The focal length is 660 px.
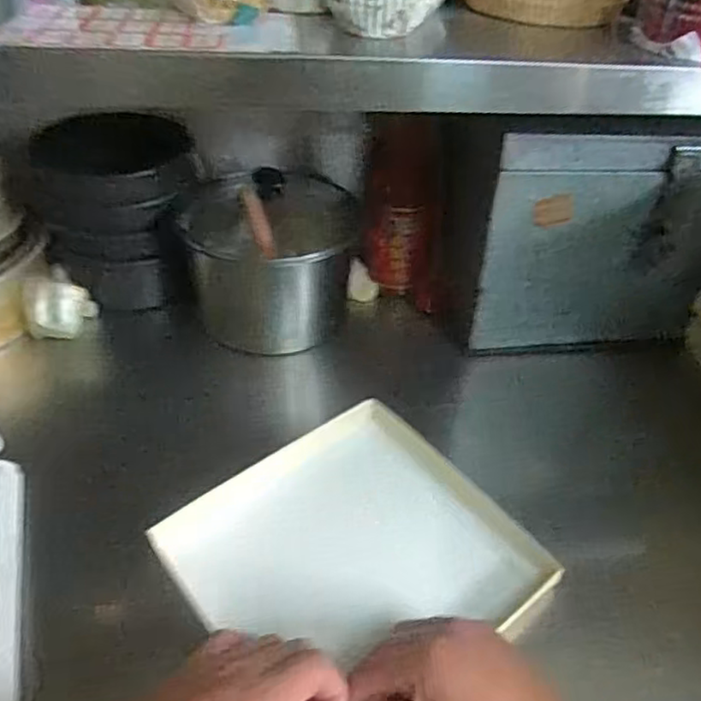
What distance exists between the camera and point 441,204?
75.0 centimetres

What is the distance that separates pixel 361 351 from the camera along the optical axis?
822 millimetres

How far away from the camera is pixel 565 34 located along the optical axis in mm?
563

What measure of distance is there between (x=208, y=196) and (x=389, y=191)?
7.85 inches

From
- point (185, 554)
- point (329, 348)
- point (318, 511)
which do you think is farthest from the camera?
point (329, 348)

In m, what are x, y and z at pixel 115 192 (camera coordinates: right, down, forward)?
(-0.245, -0.167, 0.720)

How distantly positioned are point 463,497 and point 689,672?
221 millimetres

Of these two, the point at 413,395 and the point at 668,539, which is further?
the point at 413,395

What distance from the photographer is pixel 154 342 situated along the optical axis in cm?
76.0

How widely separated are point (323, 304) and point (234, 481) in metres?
0.25

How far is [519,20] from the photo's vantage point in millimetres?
567

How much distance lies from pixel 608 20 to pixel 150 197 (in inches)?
18.95

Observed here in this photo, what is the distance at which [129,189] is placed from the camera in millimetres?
721

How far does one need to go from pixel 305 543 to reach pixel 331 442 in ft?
0.32

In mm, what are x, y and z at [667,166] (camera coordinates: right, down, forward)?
(293, -170, 598)

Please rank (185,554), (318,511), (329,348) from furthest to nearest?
(329,348)
(318,511)
(185,554)

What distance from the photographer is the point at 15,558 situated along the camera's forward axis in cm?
50.6

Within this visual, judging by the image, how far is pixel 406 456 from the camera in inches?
23.03

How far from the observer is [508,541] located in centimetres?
52.6

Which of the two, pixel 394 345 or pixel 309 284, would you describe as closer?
pixel 309 284

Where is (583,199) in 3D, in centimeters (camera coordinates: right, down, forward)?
(21.9, -14.1, 61.3)

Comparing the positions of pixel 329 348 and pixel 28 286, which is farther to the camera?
pixel 329 348

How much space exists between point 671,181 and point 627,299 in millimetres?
132
